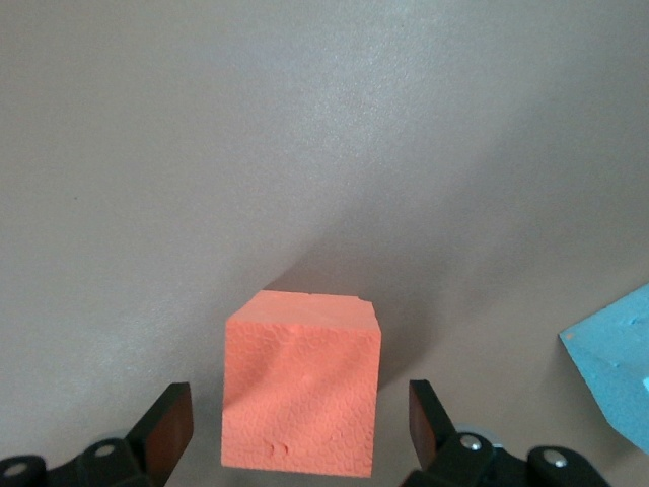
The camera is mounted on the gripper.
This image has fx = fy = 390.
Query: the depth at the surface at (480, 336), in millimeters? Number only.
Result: 205
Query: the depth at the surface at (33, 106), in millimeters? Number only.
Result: 204
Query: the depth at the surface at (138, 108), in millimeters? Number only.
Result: 202
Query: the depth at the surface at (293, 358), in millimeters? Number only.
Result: 151
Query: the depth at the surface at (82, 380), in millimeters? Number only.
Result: 216
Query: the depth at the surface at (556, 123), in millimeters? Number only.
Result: 195
